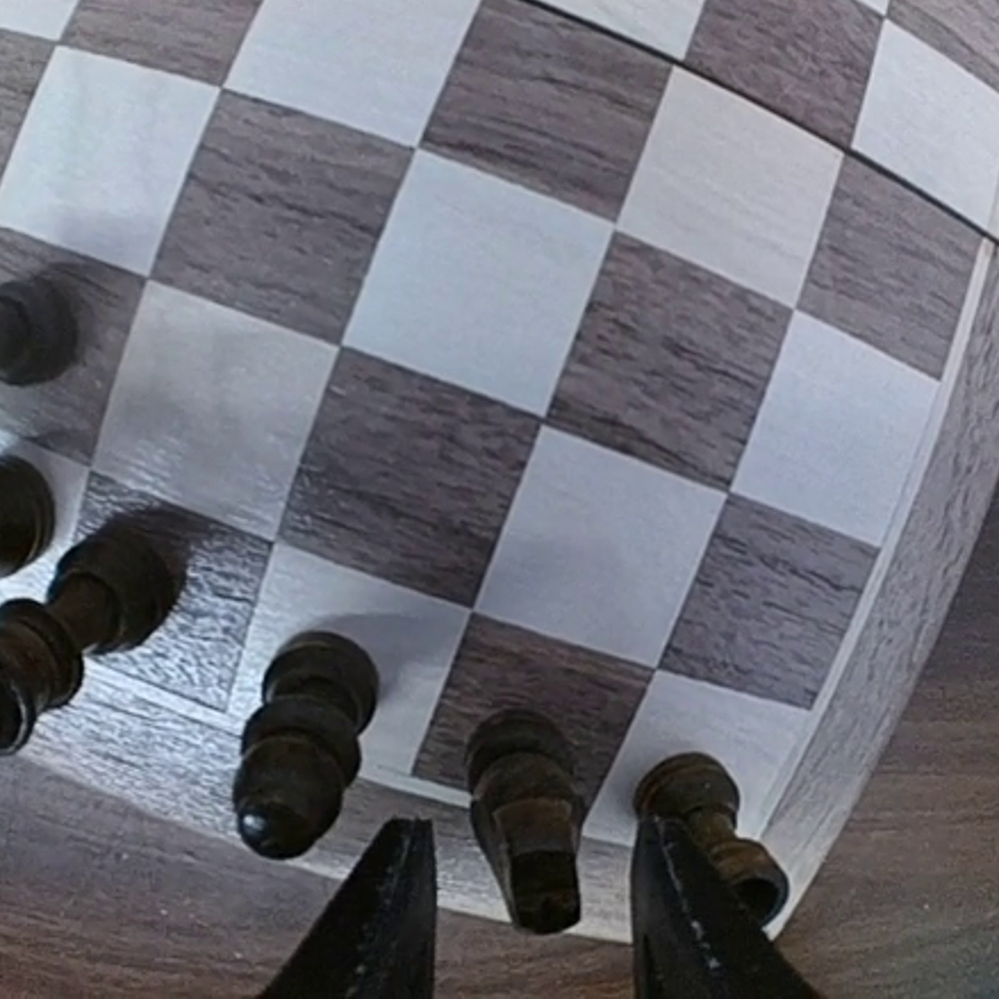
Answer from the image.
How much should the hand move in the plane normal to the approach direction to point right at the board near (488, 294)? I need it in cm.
Shift 0.6 cm left and 6.4 cm up.
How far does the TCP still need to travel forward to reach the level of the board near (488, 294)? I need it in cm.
4.4 cm in the pointing direction.
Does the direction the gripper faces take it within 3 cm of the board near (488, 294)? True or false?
false
